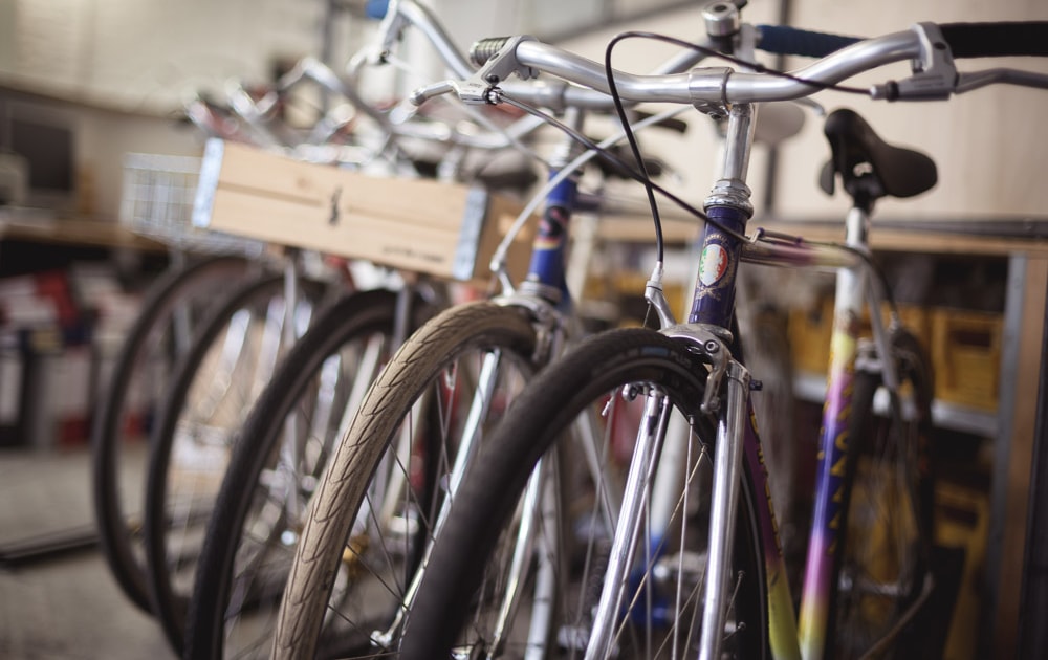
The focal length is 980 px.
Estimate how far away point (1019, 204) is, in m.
1.745
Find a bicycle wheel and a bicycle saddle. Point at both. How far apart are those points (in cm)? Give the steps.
Bicycle wheel: at (209, 432), depth: about 174.9 cm
Bicycle saddle: at (871, 161), depth: about 130.4 cm
Offset across the image: about 110.4 cm
Depth offset = 174.9 - 130.4 = 44.5 cm
Total distance = sqrt(offset across the image^2 + depth offset^2) = sqrt(110.4^2 + 44.5^2) = 119.0 cm
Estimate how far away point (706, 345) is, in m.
0.994
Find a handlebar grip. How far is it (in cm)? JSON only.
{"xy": [800, 41], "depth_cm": 115.8}
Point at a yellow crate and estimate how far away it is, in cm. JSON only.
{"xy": [356, 213], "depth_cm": 130.4}
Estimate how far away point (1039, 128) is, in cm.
171.6
